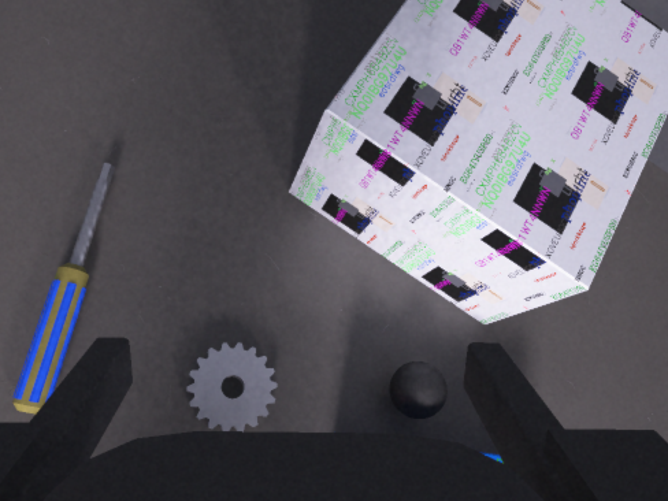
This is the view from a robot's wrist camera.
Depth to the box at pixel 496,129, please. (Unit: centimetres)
Around 25.8cm
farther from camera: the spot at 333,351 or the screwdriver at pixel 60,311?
The spot at 333,351
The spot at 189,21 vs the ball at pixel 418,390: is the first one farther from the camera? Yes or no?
Yes
